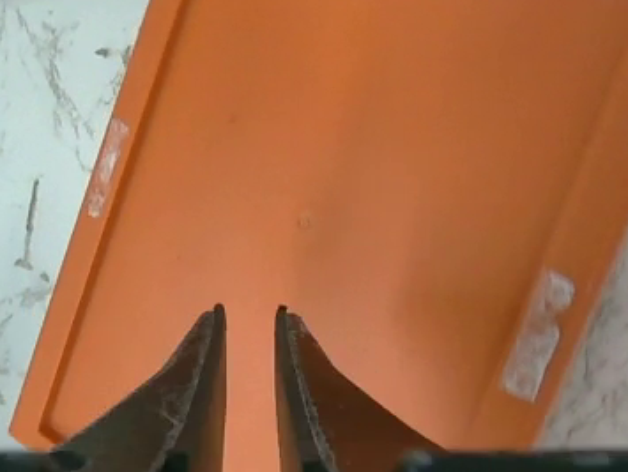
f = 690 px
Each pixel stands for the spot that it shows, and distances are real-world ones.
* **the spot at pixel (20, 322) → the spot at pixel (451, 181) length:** 0.351 m
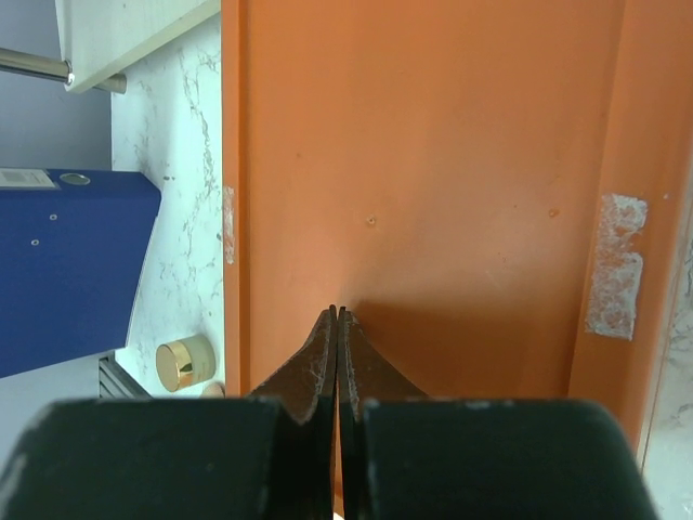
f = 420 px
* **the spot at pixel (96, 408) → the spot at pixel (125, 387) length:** 0.768 m
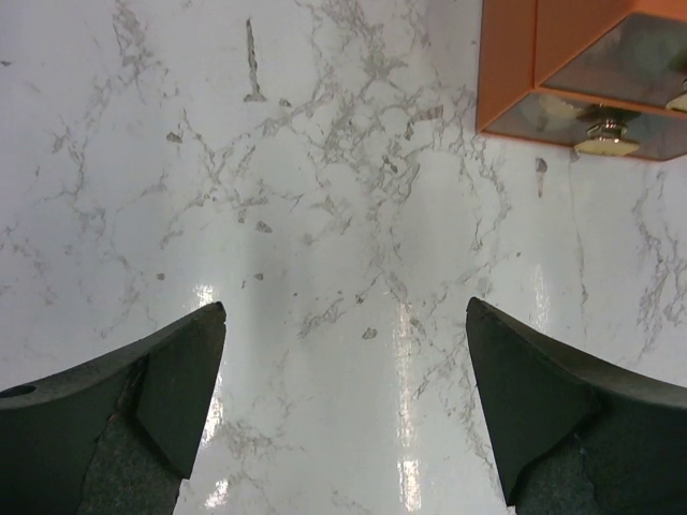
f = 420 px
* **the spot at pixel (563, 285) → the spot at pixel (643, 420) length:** 0.289 m
